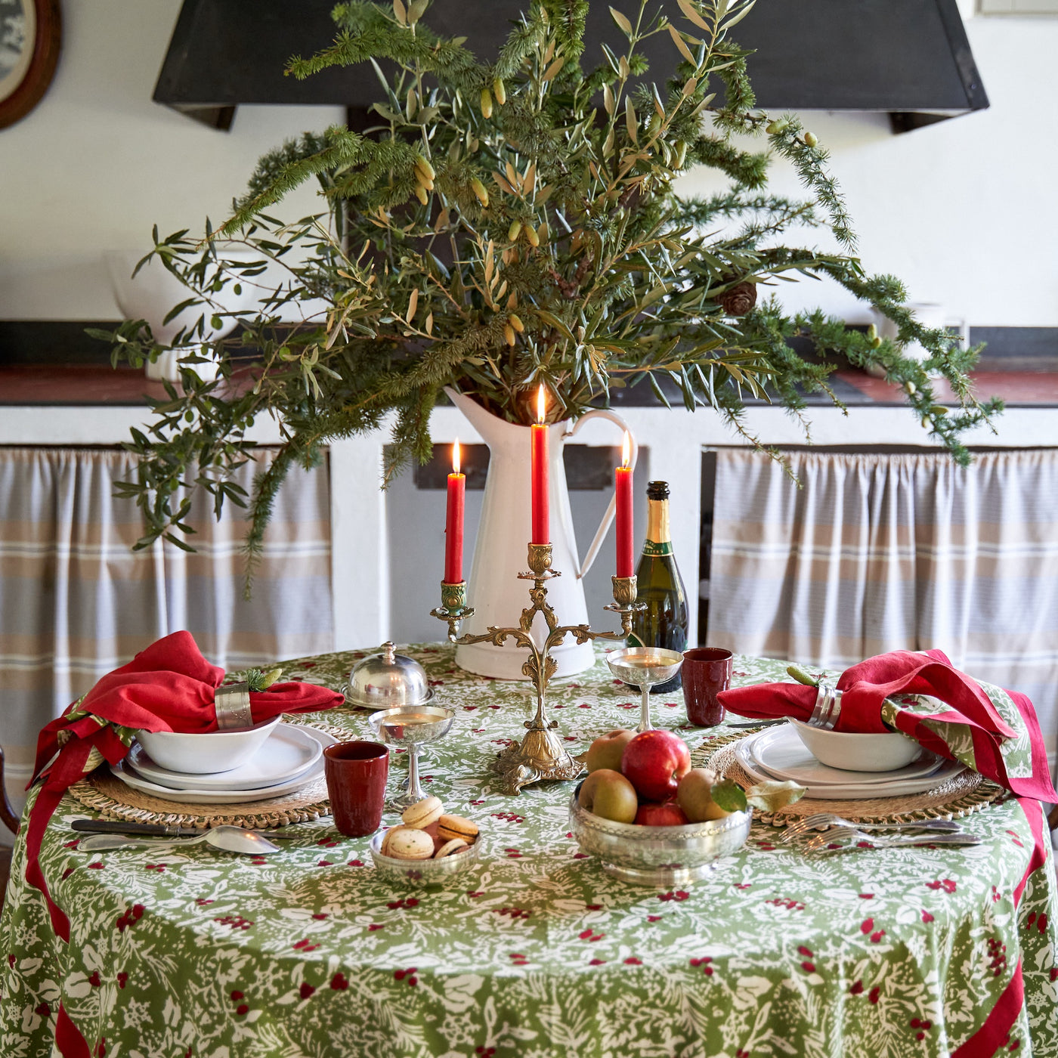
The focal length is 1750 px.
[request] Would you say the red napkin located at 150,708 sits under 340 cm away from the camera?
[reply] Yes.
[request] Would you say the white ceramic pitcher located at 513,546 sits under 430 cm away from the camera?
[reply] Yes.
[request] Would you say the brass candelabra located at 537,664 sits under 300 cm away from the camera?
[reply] Yes.
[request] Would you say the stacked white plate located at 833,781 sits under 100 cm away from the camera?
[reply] No.
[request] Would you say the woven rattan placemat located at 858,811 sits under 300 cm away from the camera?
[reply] Yes.
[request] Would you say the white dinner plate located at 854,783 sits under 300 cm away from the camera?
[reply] Yes.
